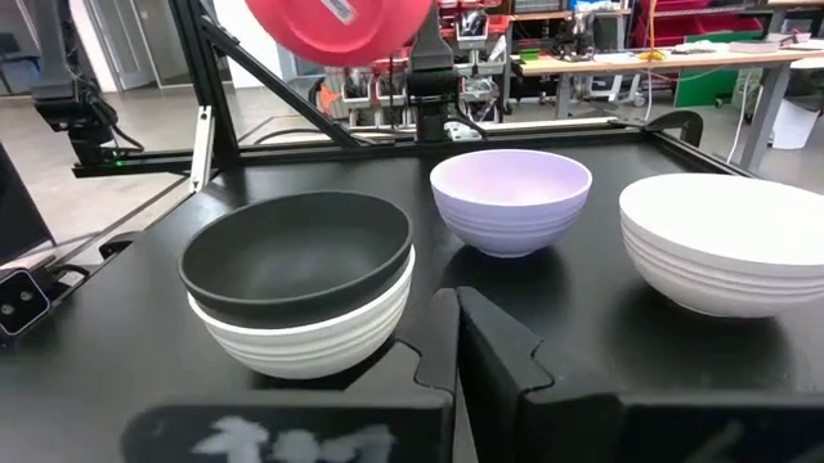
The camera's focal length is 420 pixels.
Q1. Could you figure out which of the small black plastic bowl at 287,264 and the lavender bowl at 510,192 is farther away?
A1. The more distant is the lavender bowl.

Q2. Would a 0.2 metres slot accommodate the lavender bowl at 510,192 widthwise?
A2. yes

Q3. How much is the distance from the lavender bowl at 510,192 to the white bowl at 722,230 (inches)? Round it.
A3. Looks like 8 inches.

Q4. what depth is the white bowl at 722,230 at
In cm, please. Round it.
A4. About 35 centimetres.

